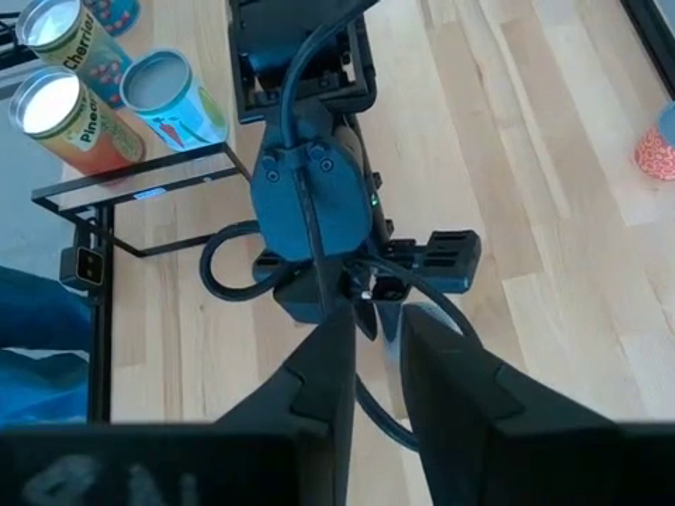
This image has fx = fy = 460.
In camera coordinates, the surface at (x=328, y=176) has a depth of 9.1 inches.
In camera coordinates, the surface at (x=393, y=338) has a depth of 16.0 inches.
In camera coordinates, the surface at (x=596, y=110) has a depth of 21.3 inches.
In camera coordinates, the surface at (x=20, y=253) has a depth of 66.2 inches.
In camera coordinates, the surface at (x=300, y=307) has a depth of 11.7 inches.
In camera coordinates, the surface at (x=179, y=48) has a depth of 19.7 inches.
